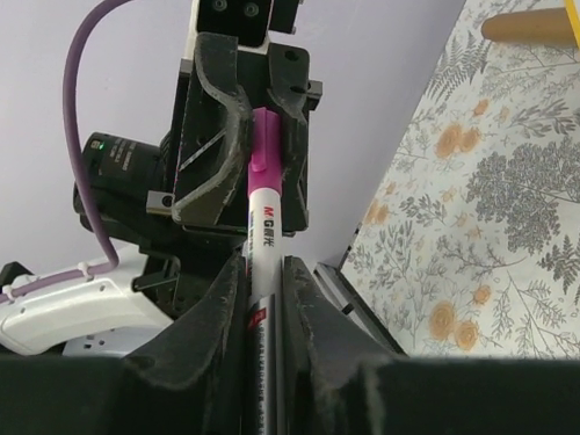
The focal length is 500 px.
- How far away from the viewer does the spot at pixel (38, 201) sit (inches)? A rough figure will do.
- Approx. 28 inches
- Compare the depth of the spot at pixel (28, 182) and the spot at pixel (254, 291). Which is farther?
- The spot at pixel (28, 182)
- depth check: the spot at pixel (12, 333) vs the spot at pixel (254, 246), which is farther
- The spot at pixel (12, 333)
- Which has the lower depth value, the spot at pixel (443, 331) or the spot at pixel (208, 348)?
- The spot at pixel (208, 348)
